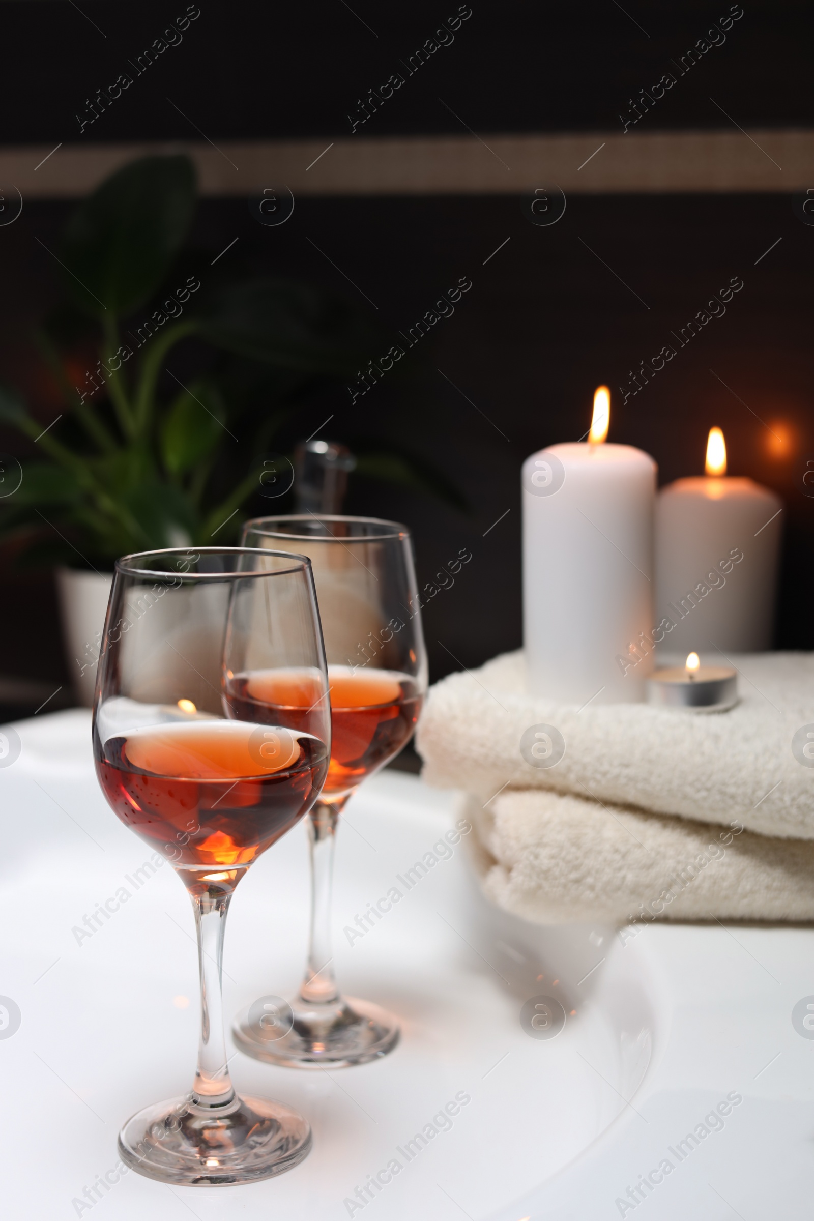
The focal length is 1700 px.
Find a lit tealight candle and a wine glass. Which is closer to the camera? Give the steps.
Lit tealight candle: pixel (693, 688), depth ≈ 69.8 cm
Wine glass: pixel (210, 801), depth ≈ 56.4 cm
Comparison: 56.4 < 69.8
Closer to the camera: wine glass
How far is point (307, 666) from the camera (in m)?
0.589
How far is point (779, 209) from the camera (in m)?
0.831
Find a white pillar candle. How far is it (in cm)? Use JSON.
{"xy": [588, 568], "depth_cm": 71.5}
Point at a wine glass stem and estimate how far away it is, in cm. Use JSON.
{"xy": [210, 1003], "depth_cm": 58.8}
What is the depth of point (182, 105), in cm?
108.8
